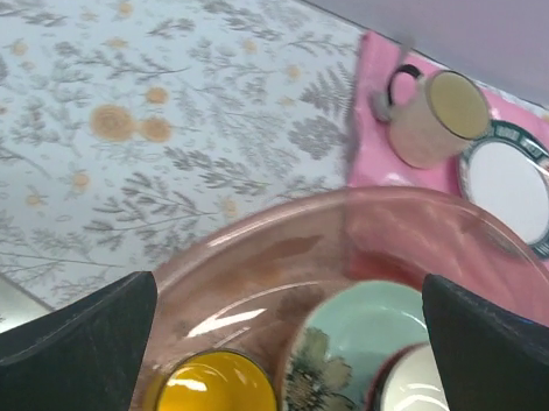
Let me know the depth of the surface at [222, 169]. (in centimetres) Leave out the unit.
47.1
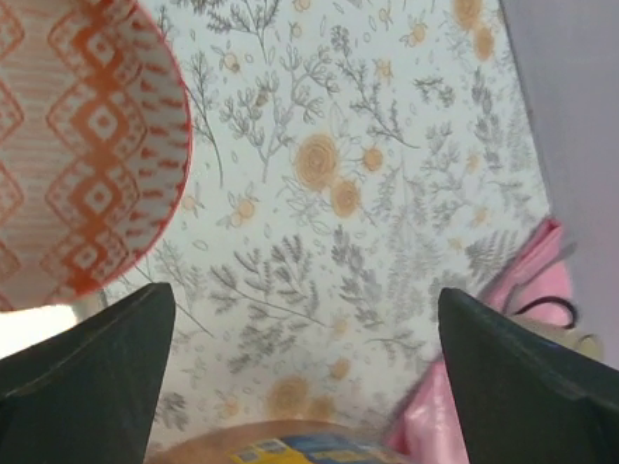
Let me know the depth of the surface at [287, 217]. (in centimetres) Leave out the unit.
38.6
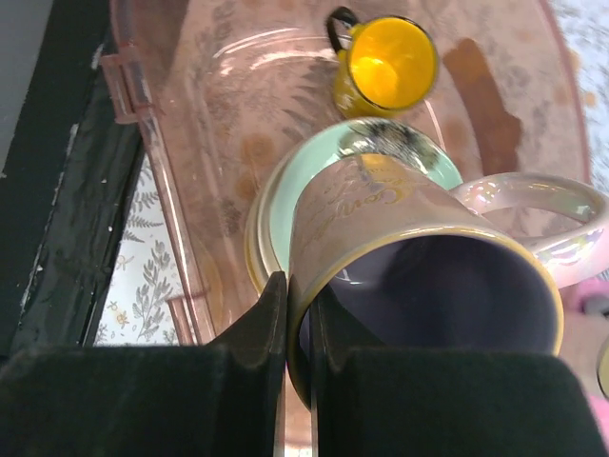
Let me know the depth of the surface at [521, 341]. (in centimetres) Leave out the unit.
12.9
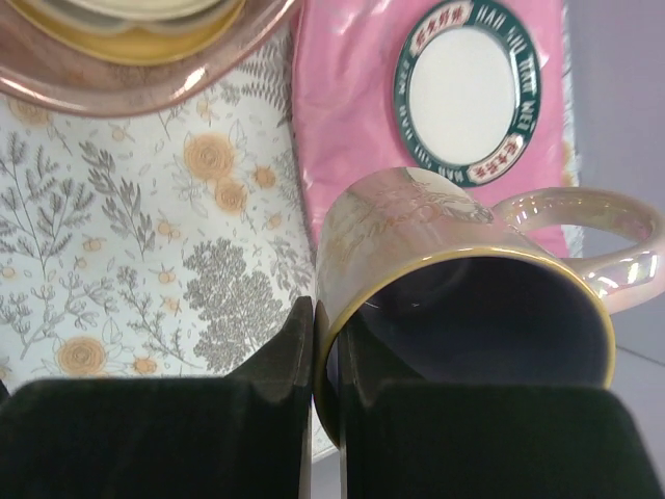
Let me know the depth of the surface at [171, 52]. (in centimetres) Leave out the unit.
33.5
